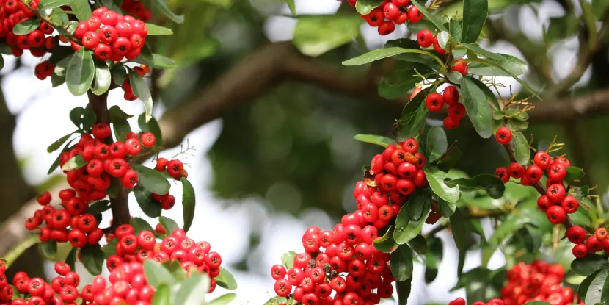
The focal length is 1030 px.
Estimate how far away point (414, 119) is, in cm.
43.0
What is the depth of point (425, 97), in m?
0.431
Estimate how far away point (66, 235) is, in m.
0.452
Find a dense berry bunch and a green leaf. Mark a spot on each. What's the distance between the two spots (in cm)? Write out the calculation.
Dense berry bunch: at (164, 250), depth ≈ 41.8 cm
Green leaf: at (387, 54), depth ≈ 40.7 cm
Difference in the image plane ≈ 11.8 cm
Depth difference = 41.8 - 40.7 = 1.1 cm
Total distance = √(difference in the image plane² + depth difference²) = √(11.8² + 1.1²) = 11.9 cm
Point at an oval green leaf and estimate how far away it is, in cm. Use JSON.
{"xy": [188, 203], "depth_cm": 45.7}
